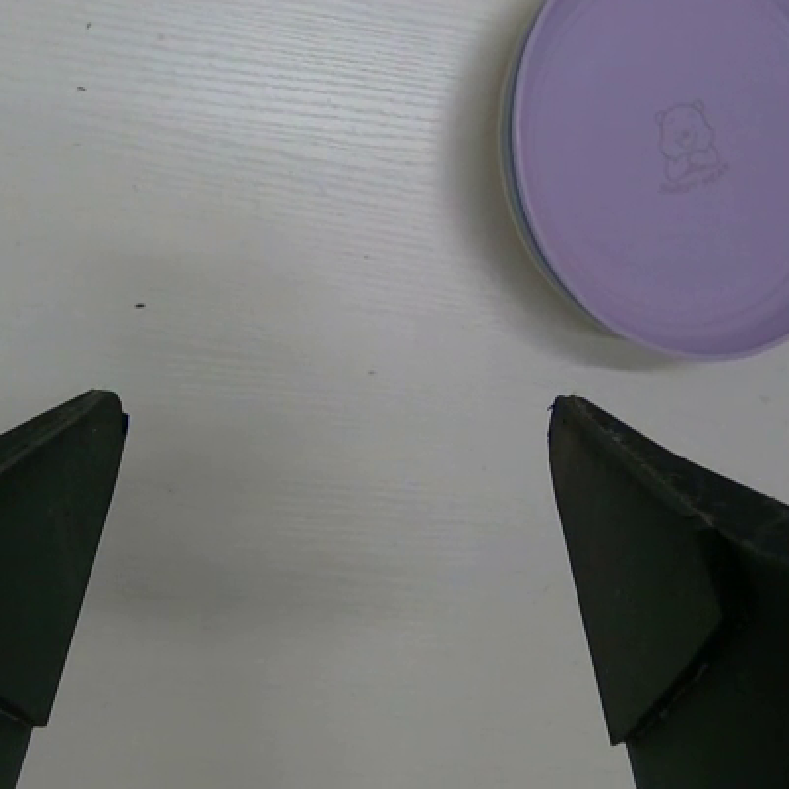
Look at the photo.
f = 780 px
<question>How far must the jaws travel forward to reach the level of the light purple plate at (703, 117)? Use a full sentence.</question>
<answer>The axial distance from the jaws to the light purple plate at (703, 117) is 22.5 cm.</answer>
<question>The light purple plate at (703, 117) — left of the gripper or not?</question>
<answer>no</answer>
